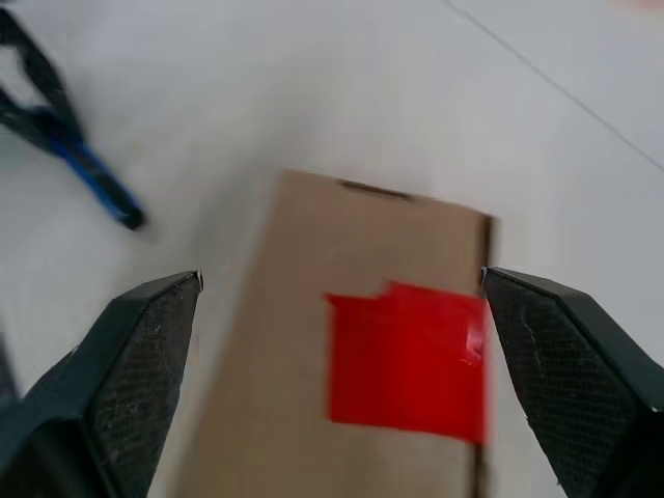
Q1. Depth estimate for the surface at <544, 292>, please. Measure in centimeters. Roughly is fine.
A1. It's about 8 centimeters away.

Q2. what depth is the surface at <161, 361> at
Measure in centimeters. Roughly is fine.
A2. 7 centimeters, roughly.

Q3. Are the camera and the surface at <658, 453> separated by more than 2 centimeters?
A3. Yep

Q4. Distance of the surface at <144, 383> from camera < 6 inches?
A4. Yep

